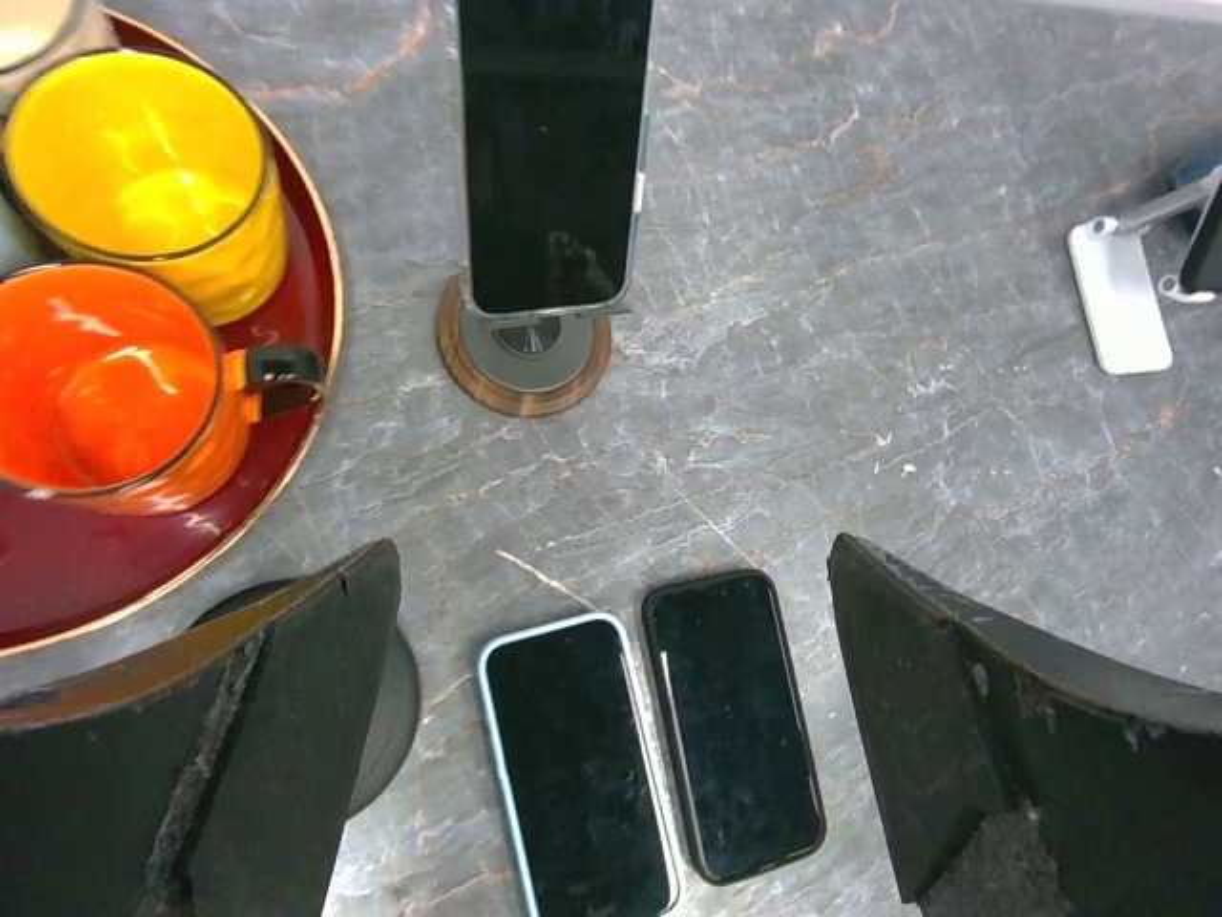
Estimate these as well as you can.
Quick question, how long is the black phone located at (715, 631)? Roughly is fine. It's about 6 in long.
